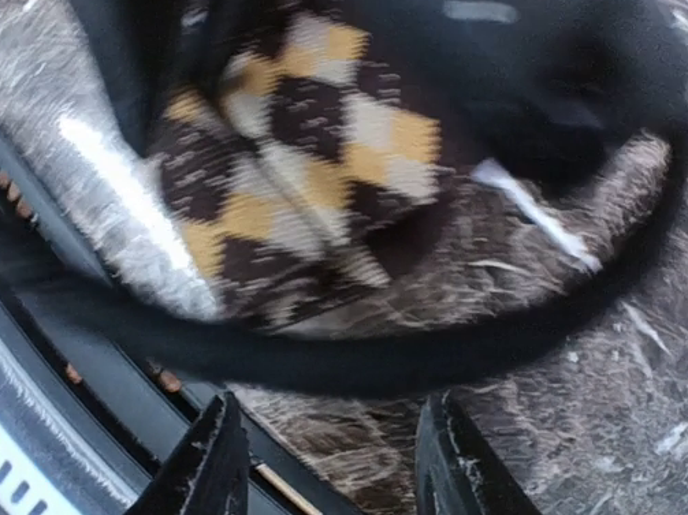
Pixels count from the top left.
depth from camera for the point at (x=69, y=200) 0.146 m
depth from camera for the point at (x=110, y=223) 0.146 m
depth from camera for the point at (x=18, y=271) 0.147 m
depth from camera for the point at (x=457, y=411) 0.070 m
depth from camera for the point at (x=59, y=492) 0.148 m
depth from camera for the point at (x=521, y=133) 0.040 m
